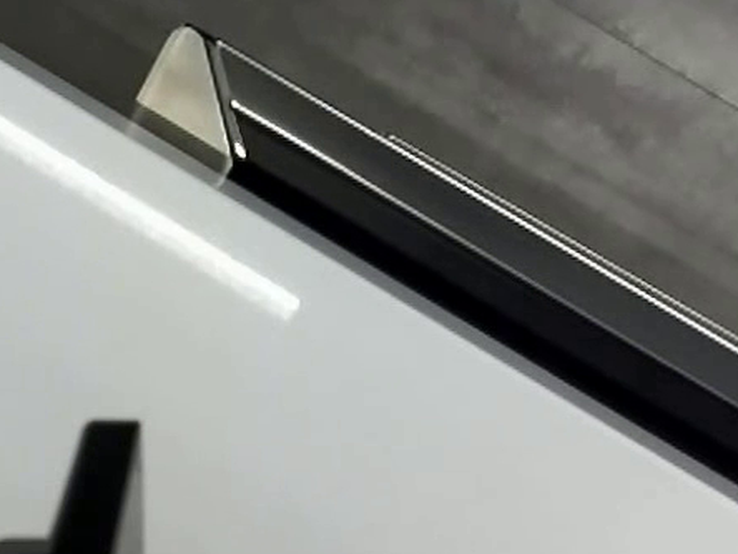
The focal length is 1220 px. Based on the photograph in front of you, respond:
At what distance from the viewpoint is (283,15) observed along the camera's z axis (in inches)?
50.46

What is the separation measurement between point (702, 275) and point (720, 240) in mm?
39

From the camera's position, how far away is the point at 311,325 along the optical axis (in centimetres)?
41.3

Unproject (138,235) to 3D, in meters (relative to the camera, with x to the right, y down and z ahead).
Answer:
(-0.078, -0.014, 0.410)

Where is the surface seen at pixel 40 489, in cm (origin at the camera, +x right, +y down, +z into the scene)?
(-11.6, 7.5, 41.7)

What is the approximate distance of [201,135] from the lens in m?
0.448

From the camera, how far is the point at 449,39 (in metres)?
1.281

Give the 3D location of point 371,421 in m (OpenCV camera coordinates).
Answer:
(0.000, 0.049, 0.413)

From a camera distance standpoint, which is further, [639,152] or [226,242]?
[639,152]

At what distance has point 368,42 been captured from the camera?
1283 millimetres

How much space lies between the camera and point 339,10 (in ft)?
4.201

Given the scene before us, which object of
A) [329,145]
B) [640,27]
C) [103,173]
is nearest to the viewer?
[103,173]

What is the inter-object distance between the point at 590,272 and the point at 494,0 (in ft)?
2.802

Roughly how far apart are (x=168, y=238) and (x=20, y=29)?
949 mm

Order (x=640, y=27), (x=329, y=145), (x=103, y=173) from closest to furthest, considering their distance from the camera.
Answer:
(x=103, y=173) < (x=329, y=145) < (x=640, y=27)

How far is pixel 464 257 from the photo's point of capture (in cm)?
46.5

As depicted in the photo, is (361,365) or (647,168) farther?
(647,168)

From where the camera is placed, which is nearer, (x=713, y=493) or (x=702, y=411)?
(x=713, y=493)

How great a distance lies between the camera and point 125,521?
131 mm

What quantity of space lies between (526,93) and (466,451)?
0.914 metres

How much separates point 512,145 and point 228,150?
2.859 feet

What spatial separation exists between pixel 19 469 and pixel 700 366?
0.254m

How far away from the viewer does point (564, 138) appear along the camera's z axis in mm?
1290
